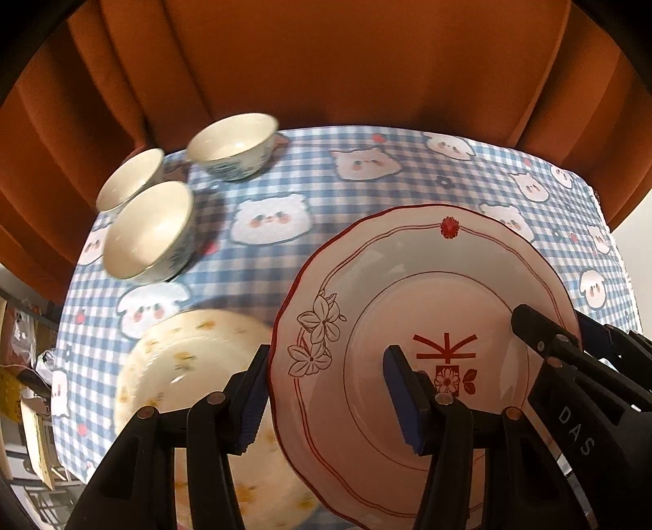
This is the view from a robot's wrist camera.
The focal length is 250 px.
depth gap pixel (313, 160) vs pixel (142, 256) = 9.8 centimeters
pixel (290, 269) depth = 25.9 centimeters
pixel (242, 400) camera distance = 7.5 centimeters
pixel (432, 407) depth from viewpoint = 7.1 centimeters
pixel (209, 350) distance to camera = 17.8 centimeters
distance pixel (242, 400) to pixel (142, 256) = 26.4 centimeters
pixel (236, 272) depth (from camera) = 25.8 centimeters
